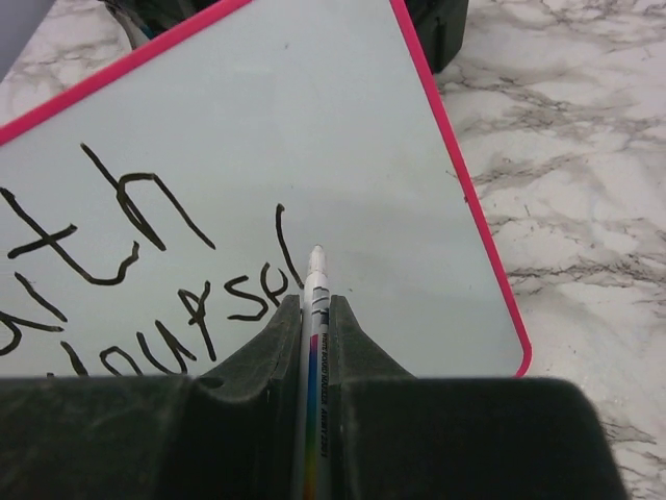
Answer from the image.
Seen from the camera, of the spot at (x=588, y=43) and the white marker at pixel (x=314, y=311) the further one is the spot at (x=588, y=43).
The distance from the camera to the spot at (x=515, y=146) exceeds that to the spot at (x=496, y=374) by 0.095m.
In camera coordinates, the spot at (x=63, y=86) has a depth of 0.541m.
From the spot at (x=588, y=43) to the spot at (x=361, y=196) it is 0.350m.
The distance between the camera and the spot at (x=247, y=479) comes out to 0.062m.
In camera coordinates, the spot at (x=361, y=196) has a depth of 0.209m.
